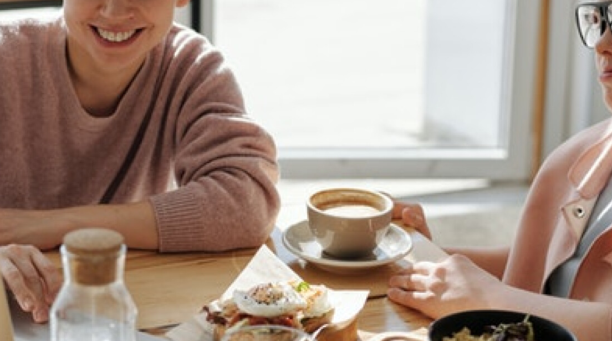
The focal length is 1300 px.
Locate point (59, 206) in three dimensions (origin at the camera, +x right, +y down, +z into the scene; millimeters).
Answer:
(-373, 55, 1959)

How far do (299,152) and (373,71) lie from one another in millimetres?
391

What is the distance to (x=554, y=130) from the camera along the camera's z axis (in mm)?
4074

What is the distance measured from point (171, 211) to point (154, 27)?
0.95ft

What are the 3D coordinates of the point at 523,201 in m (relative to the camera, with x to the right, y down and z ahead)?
(0.67, 0.10, 4.03)

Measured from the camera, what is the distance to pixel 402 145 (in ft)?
13.5

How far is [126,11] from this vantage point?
1.81 metres

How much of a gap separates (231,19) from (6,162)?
210 centimetres

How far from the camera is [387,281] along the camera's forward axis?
5.36ft

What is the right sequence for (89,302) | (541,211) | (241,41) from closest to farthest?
(89,302)
(541,211)
(241,41)

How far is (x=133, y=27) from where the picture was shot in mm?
1836

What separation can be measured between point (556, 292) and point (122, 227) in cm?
60

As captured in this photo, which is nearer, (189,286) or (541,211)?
(189,286)

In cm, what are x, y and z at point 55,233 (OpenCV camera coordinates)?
(-33, 8, 169)

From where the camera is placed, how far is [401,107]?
4204 mm

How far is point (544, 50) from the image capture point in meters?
4.00

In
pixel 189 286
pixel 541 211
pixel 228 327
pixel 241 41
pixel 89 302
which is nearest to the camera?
pixel 89 302

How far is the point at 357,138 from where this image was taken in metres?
4.13

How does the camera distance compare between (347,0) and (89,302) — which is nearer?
(89,302)

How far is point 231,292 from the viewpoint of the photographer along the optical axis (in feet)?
4.84

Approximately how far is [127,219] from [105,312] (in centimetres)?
62

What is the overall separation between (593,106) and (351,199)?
2313mm
